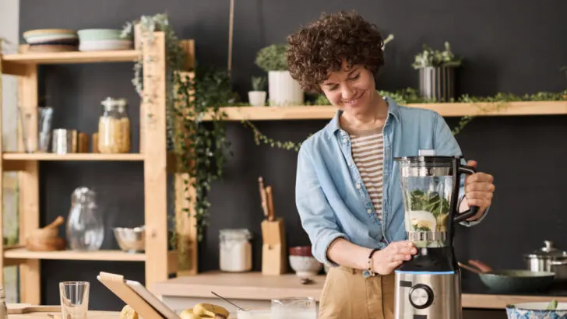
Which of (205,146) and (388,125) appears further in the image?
(205,146)

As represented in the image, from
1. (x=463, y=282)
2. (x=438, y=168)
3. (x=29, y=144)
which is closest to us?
(x=438, y=168)

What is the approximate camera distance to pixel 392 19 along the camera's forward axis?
3.98m

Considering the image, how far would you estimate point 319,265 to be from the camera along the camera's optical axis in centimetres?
391

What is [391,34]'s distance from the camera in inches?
156

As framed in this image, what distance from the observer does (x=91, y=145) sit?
14.4ft

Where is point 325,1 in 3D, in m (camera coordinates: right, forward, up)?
(0.21, 4.07, 0.78)

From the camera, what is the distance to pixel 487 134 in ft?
12.7

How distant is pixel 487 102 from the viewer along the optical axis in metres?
3.61

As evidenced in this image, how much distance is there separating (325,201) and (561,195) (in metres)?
1.86

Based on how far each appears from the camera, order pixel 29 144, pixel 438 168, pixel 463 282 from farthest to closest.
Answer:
pixel 29 144 → pixel 463 282 → pixel 438 168

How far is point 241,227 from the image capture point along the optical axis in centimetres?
419

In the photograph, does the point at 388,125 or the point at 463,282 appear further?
the point at 463,282

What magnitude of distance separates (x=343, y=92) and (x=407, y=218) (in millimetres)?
481

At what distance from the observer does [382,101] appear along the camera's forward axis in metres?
2.38

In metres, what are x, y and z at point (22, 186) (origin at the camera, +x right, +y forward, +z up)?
(-1.39, 4.43, -0.14)

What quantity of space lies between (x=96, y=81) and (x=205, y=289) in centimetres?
138

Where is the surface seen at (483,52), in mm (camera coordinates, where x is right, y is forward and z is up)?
(928, 3863, 498)

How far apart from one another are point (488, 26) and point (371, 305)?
6.68ft

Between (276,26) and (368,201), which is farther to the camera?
(276,26)

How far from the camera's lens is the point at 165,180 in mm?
3867

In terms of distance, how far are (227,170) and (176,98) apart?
49cm

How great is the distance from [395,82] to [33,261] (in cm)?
212
